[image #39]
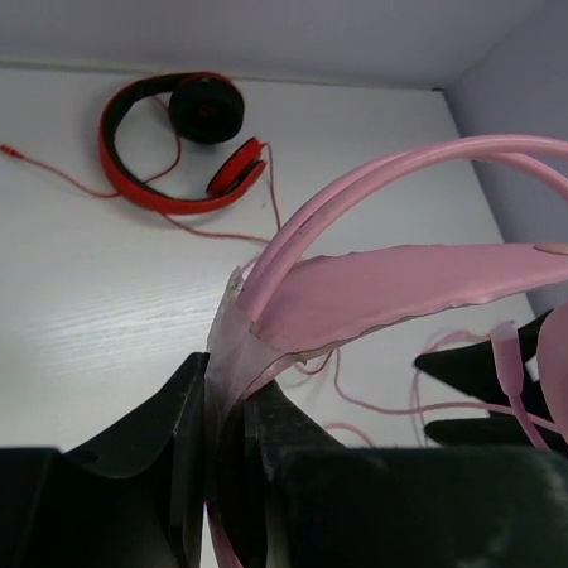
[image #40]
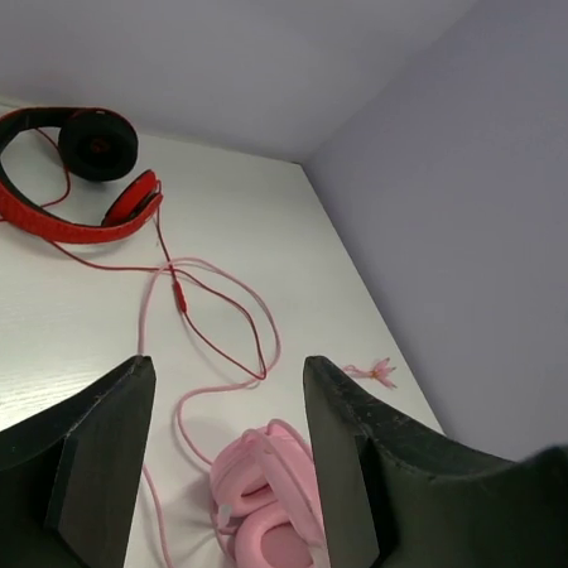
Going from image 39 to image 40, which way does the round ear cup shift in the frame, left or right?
Left

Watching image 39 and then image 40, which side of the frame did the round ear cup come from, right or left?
Right

